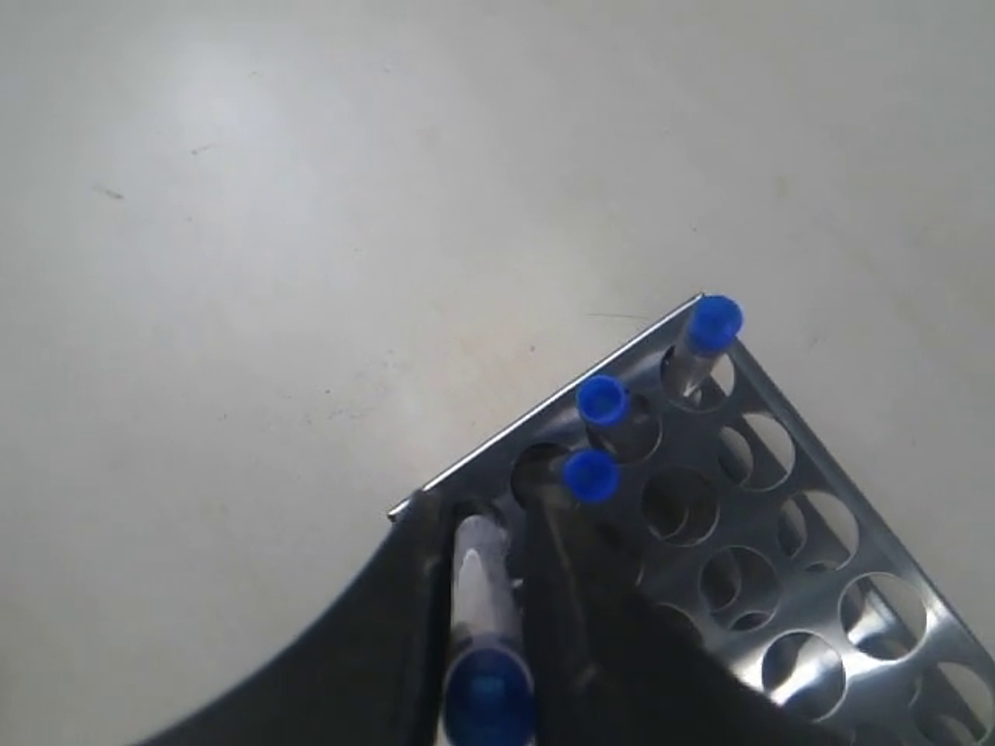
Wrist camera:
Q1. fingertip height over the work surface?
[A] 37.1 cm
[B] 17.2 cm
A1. B

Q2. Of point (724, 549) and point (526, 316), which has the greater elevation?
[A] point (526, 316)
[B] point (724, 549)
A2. B

